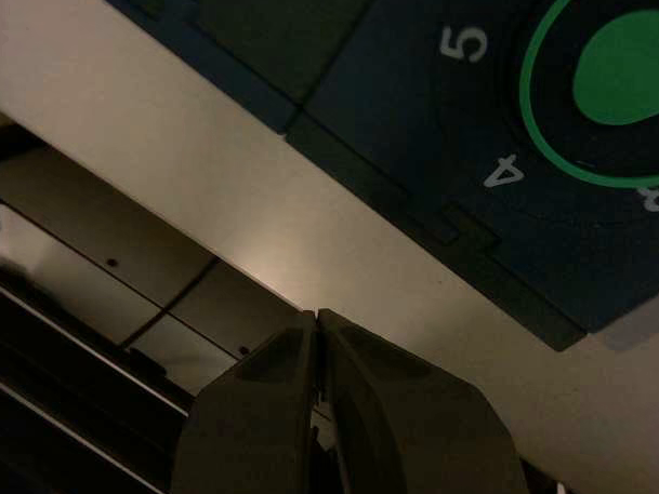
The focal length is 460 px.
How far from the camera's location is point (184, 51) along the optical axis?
12.4 cm

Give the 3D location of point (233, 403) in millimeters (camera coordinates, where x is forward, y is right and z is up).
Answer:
(78, -17, -27)

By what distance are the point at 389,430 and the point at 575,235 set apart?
78 mm

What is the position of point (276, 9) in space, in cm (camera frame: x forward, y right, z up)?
(11.2, -1.3, 5.9)

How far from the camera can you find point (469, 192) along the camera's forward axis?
124mm

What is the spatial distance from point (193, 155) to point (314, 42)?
14.3 cm

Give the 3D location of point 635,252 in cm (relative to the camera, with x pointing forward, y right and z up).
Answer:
(11.9, 7.5, -0.1)

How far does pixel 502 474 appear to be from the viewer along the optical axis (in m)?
0.072

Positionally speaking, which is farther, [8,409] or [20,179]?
[20,179]

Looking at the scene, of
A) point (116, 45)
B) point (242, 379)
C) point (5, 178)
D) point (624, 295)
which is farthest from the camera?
point (5, 178)

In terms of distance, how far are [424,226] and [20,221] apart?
422 mm

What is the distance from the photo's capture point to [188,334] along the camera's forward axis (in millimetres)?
418

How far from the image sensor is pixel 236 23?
117 mm

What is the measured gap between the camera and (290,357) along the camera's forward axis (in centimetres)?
10.1

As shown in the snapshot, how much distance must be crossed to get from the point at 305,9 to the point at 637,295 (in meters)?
0.110

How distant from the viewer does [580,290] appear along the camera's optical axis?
0.127m

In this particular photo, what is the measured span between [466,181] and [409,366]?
0.175 feet

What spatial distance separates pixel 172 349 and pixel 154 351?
2.1 cm

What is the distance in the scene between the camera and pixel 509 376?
0.838 ft

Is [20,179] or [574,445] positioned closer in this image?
[574,445]

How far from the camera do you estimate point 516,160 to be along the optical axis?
117 millimetres

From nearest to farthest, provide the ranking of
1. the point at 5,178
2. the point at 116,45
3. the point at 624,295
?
1. the point at 624,295
2. the point at 116,45
3. the point at 5,178

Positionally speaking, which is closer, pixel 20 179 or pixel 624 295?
pixel 624 295
